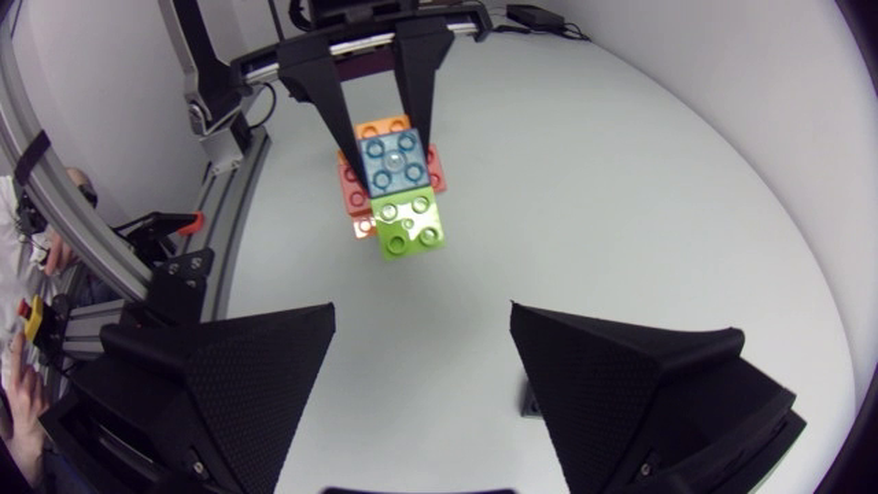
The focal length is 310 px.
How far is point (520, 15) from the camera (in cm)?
85.9
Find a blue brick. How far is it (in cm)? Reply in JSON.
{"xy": [391, 151], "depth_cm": 15.3}
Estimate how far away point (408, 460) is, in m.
0.183
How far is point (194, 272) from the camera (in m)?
0.256
